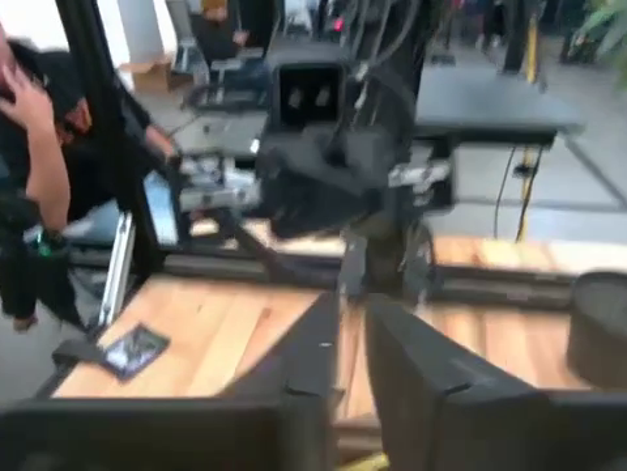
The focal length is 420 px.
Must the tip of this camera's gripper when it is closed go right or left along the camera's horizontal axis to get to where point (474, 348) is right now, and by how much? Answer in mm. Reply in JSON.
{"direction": "right", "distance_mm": 188}

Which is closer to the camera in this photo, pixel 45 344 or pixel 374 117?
pixel 374 117

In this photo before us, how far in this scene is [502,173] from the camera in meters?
2.969

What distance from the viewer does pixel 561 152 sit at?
10.892 ft

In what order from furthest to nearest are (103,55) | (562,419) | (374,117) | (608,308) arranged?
1. (103,55)
2. (608,308)
3. (374,117)
4. (562,419)

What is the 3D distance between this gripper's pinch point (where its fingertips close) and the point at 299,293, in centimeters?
51.6

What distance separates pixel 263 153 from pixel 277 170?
1.3 centimetres

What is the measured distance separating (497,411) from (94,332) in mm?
615

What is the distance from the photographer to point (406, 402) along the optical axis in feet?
0.243

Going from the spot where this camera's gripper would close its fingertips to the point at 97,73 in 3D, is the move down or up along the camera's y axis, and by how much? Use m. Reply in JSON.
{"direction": "up", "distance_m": 0.214}

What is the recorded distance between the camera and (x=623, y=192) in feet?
8.854

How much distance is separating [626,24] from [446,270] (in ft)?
1.237

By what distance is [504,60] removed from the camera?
1204 millimetres

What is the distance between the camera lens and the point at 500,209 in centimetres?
254.6

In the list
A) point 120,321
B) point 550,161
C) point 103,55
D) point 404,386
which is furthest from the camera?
point 550,161

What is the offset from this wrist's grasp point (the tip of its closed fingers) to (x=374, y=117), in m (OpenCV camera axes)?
(0.045, -0.128, 0.283)

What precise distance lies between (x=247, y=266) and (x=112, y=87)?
12.07 inches

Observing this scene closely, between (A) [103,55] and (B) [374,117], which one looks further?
(A) [103,55]

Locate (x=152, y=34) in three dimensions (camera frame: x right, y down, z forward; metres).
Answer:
(-1.610, -2.002, 4.217)

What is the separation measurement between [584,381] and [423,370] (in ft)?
1.690

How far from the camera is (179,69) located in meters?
3.937

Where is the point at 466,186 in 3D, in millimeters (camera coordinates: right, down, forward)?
(1031, -328, 2837)

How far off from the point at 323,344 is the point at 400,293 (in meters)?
0.531

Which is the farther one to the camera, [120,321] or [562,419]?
[120,321]

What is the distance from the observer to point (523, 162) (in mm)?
1177

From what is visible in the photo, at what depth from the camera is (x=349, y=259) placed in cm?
63.9

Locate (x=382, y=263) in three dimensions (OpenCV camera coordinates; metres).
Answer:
(0.092, 0.038, 0.571)
